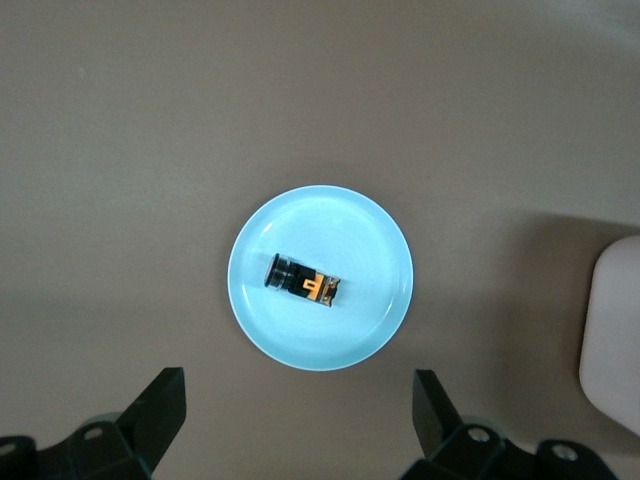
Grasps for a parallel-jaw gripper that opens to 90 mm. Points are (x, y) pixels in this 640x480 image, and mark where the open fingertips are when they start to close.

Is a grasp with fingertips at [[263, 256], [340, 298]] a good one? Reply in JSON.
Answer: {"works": true}

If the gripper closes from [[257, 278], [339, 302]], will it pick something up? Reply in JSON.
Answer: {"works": true}

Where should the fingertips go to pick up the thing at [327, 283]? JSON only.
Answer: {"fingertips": [[294, 302], [310, 255]]}

